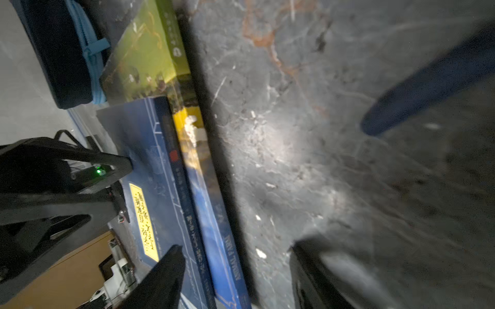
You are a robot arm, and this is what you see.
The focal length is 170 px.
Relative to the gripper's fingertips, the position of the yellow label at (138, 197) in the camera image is higher.
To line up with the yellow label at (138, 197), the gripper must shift left.
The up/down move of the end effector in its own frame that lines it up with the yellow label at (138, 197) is 4 centimetres down.
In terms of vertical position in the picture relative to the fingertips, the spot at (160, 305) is further down.
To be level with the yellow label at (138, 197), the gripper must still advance 9 centimetres.
